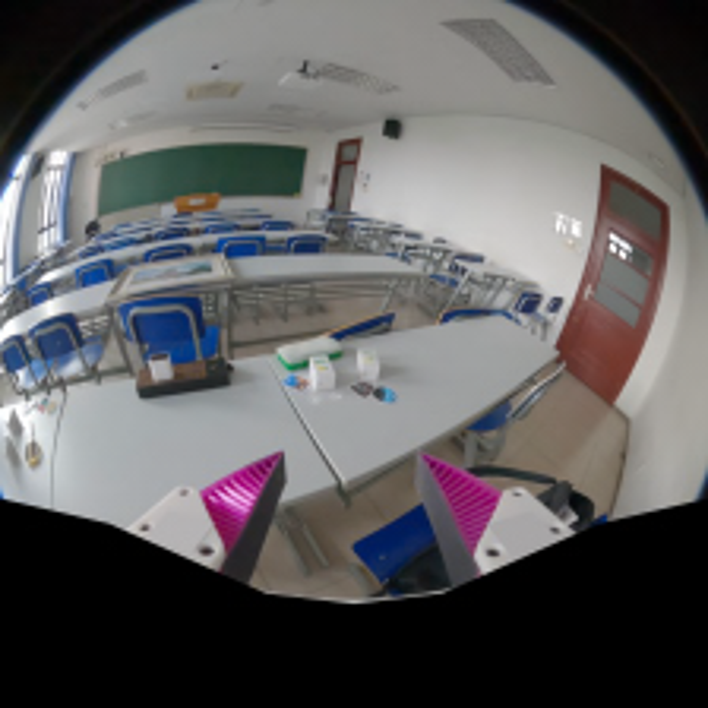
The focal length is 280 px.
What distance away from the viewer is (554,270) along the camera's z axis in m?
2.694

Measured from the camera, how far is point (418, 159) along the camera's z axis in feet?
12.748

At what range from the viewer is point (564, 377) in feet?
8.935

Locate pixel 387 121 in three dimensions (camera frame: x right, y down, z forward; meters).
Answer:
(0.622, -4.402, 3.819)

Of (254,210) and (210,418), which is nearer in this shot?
(210,418)

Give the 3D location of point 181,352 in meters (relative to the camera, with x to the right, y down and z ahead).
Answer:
(-0.826, -0.003, 1.139)

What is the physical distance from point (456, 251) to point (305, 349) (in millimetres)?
3403

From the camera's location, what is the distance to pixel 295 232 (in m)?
2.284

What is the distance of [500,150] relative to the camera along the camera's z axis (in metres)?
2.660

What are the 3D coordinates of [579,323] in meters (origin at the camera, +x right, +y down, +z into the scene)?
(2.900, -0.373, 2.639)

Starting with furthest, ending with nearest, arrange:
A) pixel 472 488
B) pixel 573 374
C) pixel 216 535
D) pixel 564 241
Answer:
pixel 573 374
pixel 564 241
pixel 472 488
pixel 216 535

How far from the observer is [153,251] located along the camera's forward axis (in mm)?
1422

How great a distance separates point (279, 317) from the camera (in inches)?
98.23

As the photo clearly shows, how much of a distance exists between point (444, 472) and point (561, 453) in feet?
7.585

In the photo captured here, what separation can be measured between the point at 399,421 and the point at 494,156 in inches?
163.88

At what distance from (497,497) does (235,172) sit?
24.214ft

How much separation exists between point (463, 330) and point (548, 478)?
0.685m

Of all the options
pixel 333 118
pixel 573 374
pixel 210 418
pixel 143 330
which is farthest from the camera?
pixel 333 118

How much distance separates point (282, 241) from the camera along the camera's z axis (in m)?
2.082

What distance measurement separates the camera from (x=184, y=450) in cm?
39.9

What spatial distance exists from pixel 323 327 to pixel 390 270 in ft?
3.461

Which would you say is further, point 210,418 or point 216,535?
point 210,418
